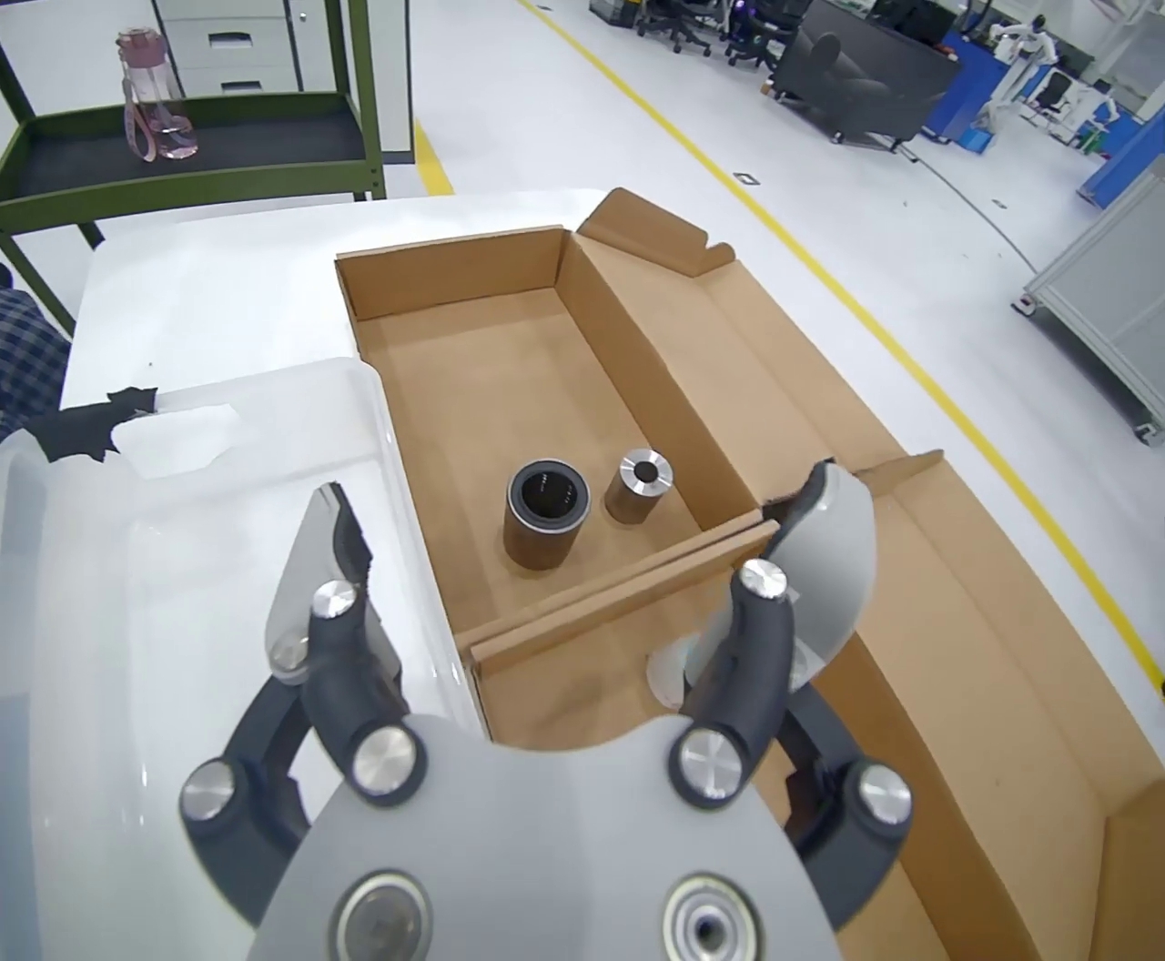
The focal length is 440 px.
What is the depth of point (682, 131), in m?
2.35
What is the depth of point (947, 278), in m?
2.13
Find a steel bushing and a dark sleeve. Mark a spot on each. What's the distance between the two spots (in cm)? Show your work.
Steel bushing: at (643, 487), depth ~ 30.4 cm
Dark sleeve: at (541, 520), depth ~ 25.7 cm
Offset across the image ~ 7.0 cm
Depth offset = 30.4 - 25.7 = 4.7 cm
Distance = sqrt(offset across the image**2 + depth offset**2) = sqrt(7.0**2 + 4.7**2) = 8.4 cm
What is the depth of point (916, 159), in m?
3.18
